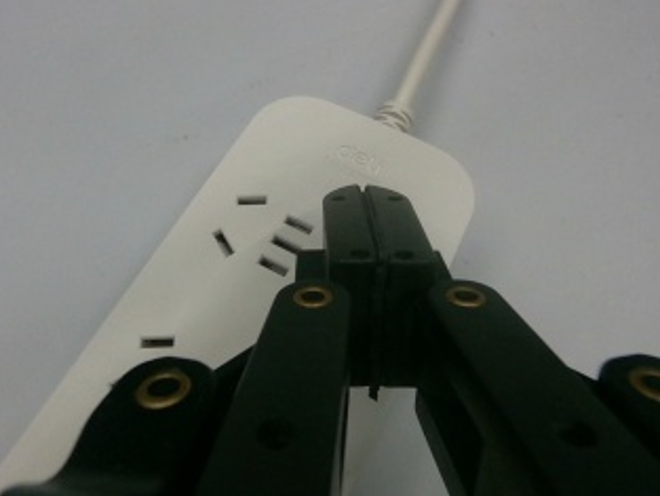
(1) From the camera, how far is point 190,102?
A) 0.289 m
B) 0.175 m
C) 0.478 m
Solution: B)
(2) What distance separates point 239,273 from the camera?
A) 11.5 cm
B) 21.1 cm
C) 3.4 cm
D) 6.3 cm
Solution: A)
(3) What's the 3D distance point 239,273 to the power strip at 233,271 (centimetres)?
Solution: 0.2 cm
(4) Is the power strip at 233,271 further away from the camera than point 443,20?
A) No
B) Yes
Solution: A)
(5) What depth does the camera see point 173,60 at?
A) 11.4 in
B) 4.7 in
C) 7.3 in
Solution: C)
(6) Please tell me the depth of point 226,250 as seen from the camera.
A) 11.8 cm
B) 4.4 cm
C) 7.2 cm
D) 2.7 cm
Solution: A)
